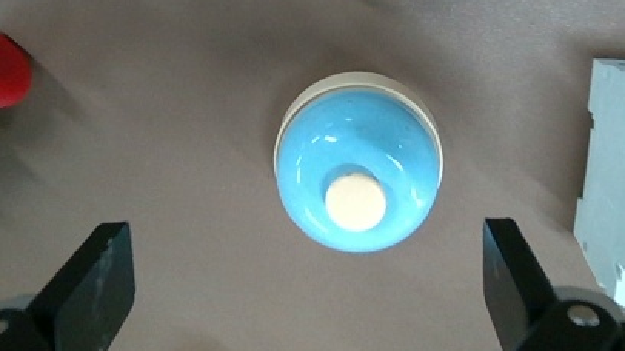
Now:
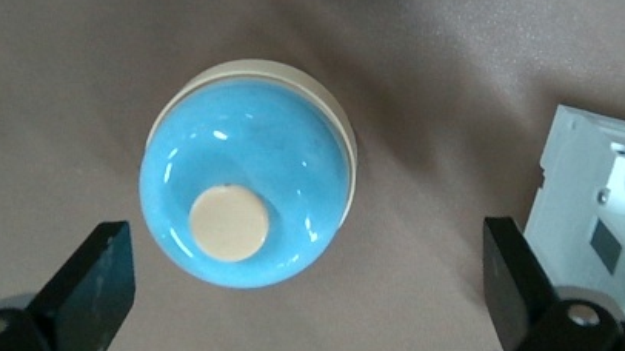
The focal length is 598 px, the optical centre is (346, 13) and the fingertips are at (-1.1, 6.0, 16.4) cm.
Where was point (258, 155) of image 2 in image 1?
[365, 147]
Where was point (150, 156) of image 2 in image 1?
[281, 165]
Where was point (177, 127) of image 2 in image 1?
[299, 138]
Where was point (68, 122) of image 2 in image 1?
[207, 151]
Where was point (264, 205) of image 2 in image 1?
[378, 184]
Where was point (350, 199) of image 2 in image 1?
[441, 167]
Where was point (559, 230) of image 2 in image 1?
[612, 159]
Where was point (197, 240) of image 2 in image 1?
[335, 220]
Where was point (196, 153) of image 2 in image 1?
[317, 155]
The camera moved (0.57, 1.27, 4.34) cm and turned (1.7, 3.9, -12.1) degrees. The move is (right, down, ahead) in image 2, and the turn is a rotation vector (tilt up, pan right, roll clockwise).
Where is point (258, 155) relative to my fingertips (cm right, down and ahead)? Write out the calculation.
Same point in image 1: (365, 147)
Lens distortion: small
With the camera's turn undone = (365, 147) rotated by (-1.7, -3.9, 12.1) degrees = (294, 163)
Parallax in x = 294 - 258 = 36 px
Pixels from centre = 294 - 346 = -52 px
Depth = (focal length * move right - pixels from centre * move ahead) / parallax = (598 * 0.57 - (-52) * 4.34) / 36 = (340.86 - (-225.68)) / 36 = 566.54 / 36 = 15.7 cm
Right of the camera = (x - centre x) * depth / focal length = (258 - 346) * 15.7 / 598 = -2.3 cm
Down from the camera = (y - centre y) * depth / focal length = (155 - 13) * 15.7 / 598 = 3.7 cm
From the fingertips = (right, down, depth) - fingertips = (-2.3, 3.7, 15.7) - (-1.1, 6.0, 16.4) = (-1.2, -2.3, -0.7) cm
Between the fingers? no
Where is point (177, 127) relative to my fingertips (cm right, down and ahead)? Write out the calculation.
Same point in image 1: (299, 138)
Lens distortion: small
With the camera's turn undone = (299, 138) rotated by (-1.7, -3.9, 12.1) degrees = (230, 141)
Parallax in x = 230 - 177 = 53 px
Pixels from centre = 230 - 346 = -116 px
Depth = (focal length * move right - pixels from centre * move ahead) / parallax = (598 * 0.57 - (-116) * 4.34) / 53 = (340.86 - (-503.44)) / 53 = 844.3 / 53 = 15.9 cm
Right of the camera = (x - centre x) * depth / focal length = (177 - 346) * 15.9 / 598 = -4.5 cm
Down from the camera = (y - centre y) * depth / focal length = (127 - 13) * 15.9 / 598 = 3.0 cm
From the fingertips = (right, down, depth) - fingertips = (-4.5, 3.0, 15.9) - (-1.1, 6.0, 16.4) = (-3.4, -3.0, -0.5) cm
Between the fingers? no
